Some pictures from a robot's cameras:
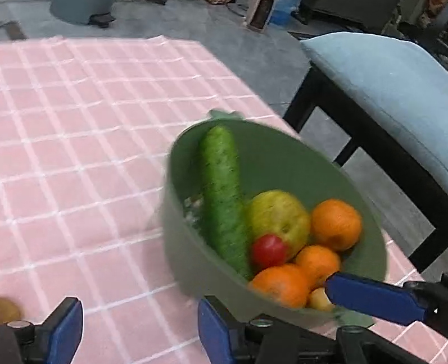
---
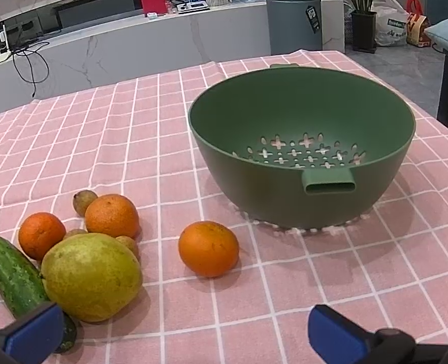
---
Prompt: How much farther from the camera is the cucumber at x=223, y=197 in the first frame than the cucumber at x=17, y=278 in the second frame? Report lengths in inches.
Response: 3.1

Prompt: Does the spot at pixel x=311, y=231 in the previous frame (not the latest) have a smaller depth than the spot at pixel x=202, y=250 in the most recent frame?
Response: nope

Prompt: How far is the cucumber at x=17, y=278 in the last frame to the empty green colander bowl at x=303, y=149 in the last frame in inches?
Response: 11.8

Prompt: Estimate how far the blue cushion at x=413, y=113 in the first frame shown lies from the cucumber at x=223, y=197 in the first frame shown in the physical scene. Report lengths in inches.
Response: 16.4

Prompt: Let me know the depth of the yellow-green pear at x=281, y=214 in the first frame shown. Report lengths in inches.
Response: 12.9

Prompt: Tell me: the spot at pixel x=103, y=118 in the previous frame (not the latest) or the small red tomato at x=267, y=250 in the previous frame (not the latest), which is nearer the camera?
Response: small red tomato at x=267, y=250 in the previous frame (not the latest)

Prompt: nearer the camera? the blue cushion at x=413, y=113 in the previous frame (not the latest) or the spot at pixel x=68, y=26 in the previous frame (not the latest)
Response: blue cushion at x=413, y=113 in the previous frame (not the latest)

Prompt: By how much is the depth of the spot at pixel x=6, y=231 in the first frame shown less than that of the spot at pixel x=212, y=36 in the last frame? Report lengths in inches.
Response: 55.9

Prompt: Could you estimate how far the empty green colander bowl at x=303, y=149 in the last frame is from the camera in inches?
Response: 15.7

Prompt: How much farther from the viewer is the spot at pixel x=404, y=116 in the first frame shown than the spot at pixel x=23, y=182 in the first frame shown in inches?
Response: 10.6

